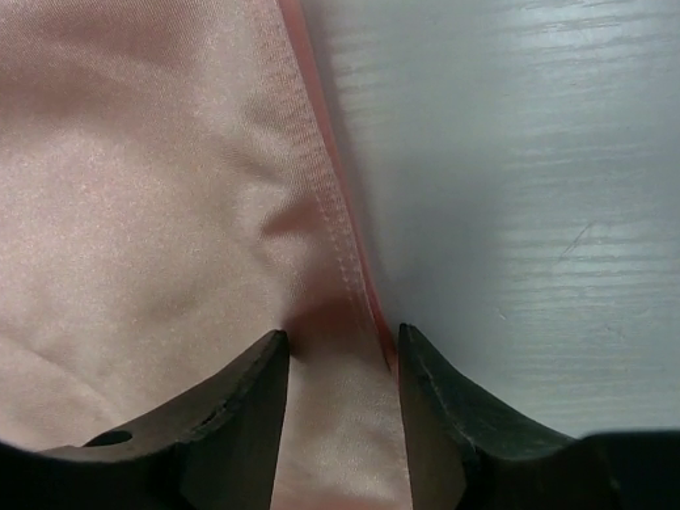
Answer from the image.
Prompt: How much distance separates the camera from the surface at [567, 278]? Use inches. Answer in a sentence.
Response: The surface at [567, 278] sits about 5.2 inches away.

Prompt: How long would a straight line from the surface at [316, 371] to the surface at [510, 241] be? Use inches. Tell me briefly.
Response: Looks like 2.7 inches.

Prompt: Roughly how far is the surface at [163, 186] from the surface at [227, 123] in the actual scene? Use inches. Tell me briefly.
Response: approx 1.1 inches

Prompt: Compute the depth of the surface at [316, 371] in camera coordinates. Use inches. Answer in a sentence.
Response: I'd say 6.2 inches.

